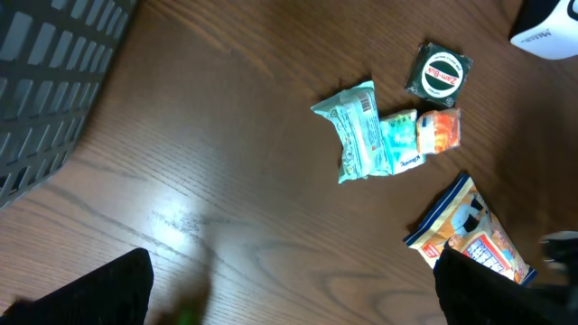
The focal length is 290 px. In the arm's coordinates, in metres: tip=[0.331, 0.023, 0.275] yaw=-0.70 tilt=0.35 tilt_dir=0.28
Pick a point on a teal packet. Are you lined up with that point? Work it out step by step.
Teal packet: at (349, 108)
Where the gripper would land: (245, 151)
Offset right in the image ≈ 0.122 m
Offset up in the image ≈ 0.054 m
Image right, in the arm's axes = (cos(yaw), sin(yaw)) = (cos(-0.70), sin(-0.70)) = (0.765, -0.644)
Image up, in the arm's axes = (-sin(yaw), cos(yaw)) = (0.644, 0.765)
Move = offset right * image right + offset up * image up = 0.122 * (0.765, -0.644) + 0.054 * (0.644, 0.765) = (0.128, -0.037) m
Goal = tip + move = (0.331, 0.023) + (0.128, -0.037) = (0.459, -0.014) m
Distance to move = sqrt(0.128^2 + (-0.037)^2) = 0.133 m
Lined up (within 0.02 m)? 0.133 >= 0.02, so no
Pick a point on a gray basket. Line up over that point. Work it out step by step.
Gray basket: at (60, 34)
Where the gripper would land: (245, 151)
Offset right in the image ≈ -0.131 m
Offset up in the image ≈ 0.101 m
Image right, in the arm's axes = (cos(yaw), sin(yaw)) = (cos(-0.70), sin(-0.70)) = (0.765, -0.644)
Image up, in the arm's axes = (-sin(yaw), cos(yaw)) = (0.644, 0.765)
Move = offset right * image right + offset up * image up = -0.131 * (0.765, -0.644) + 0.101 * (0.644, 0.765) = (-0.035, 0.162) m
Goal = tip + move = (0.331, 0.023) + (-0.035, 0.162) = (0.296, 0.185) m
Distance to move = sqrt((-0.035)^2 + 0.162^2) = 0.166 m
Lined up already (within 0.02 m)? 0.166 >= 0.02, so no
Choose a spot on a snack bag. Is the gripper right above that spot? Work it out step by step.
Snack bag: at (438, 123)
Where the gripper would land: (245, 151)
Offset right in the image ≈ 0.229 m
Offset up in the image ≈ 0.039 m
Image right, in the arm's axes = (cos(yaw), sin(yaw)) = (cos(-0.70), sin(-0.70)) = (0.765, -0.644)
Image up, in the arm's axes = (-sin(yaw), cos(yaw)) = (0.644, 0.765)
Move = offset right * image right + offset up * image up = 0.229 * (0.765, -0.644) + 0.039 * (0.644, 0.765) = (0.200, -0.118) m
Goal = tip + move = (0.331, 0.023) + (0.200, -0.118) = (0.531, -0.095) m
Distance to move = sqrt(0.200^2 + (-0.118)^2) = 0.232 m
Lined up (within 0.02 m)? 0.232 >= 0.02, so no
